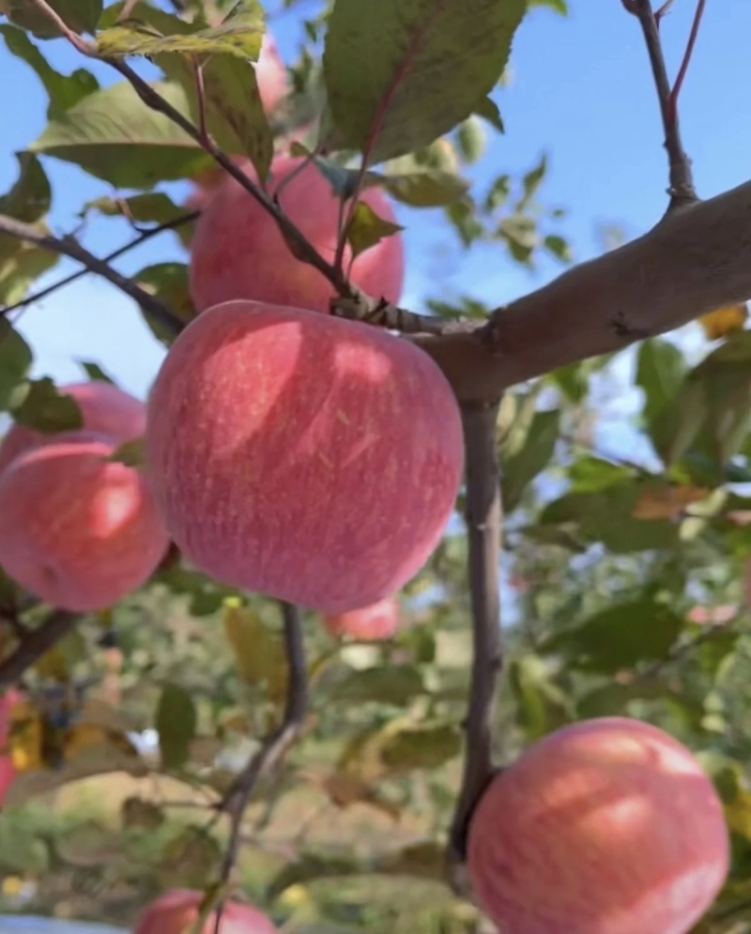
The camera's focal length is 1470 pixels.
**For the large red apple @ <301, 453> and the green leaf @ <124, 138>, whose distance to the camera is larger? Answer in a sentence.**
The green leaf is further.

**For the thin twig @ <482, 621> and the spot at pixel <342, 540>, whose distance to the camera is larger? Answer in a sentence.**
The thin twig @ <482, 621> is further.

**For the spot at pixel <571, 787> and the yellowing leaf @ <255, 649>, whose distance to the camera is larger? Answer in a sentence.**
The yellowing leaf @ <255, 649> is further.

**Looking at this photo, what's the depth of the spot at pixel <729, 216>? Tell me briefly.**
Roughly 351 millimeters.

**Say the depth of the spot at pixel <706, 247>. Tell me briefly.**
Close to 356 millimeters.

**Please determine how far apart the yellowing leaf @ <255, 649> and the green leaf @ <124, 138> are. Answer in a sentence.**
That's roughly 270 millimeters.

